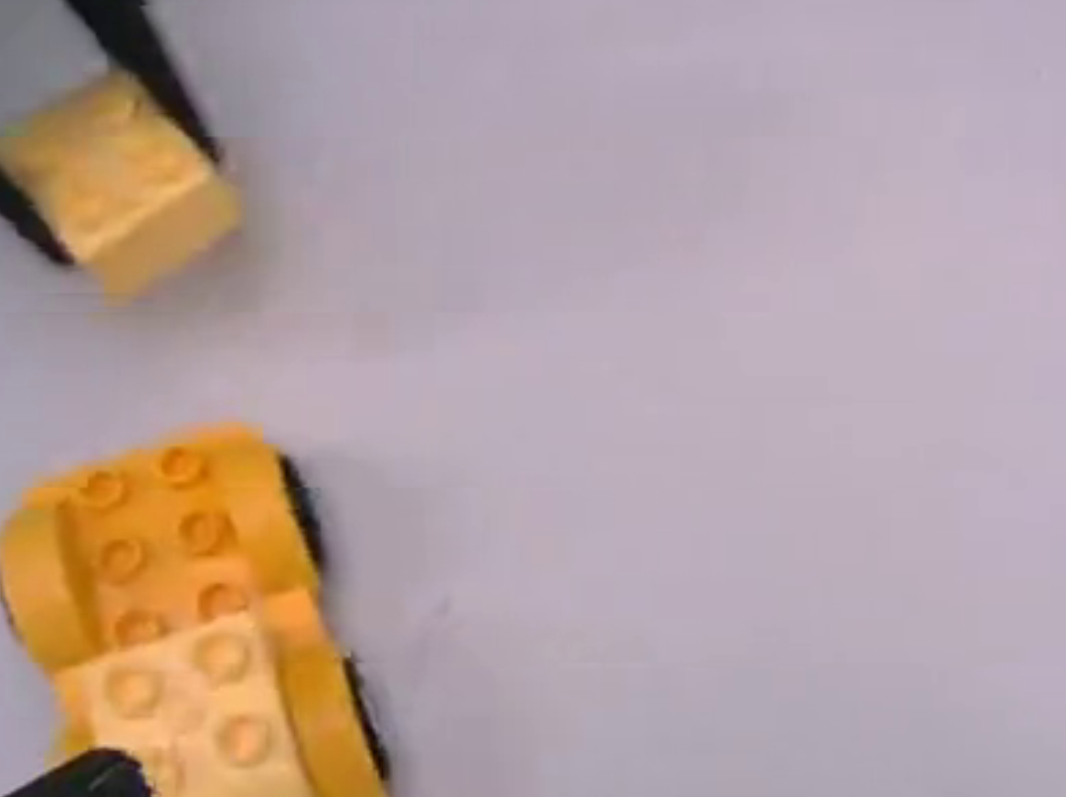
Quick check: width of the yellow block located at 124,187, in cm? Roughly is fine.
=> about 3 centimetres
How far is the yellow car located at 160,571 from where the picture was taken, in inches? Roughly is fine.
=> about 9 inches
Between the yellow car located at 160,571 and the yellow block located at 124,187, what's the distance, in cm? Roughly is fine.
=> about 8 centimetres
